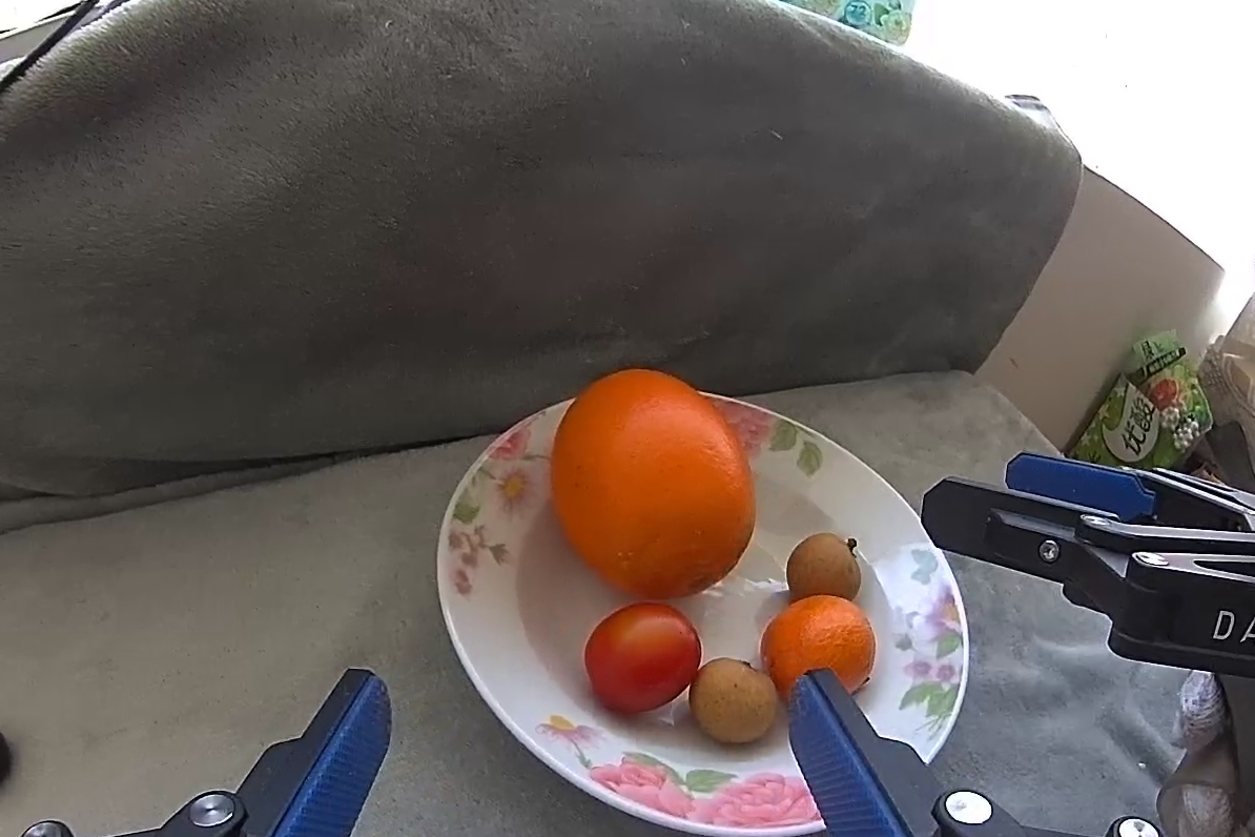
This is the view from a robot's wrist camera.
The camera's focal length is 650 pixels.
If air were blown at the small dark round fruit at 826,559 from the outside inward toward the photo's middle, which way would the small dark round fruit at 826,559 be pushed, left or right?
Answer:
left
Which thirds line could the small dark round fruit at 826,559 reach without crossing the centre of the frame: right or left?
Answer:
right
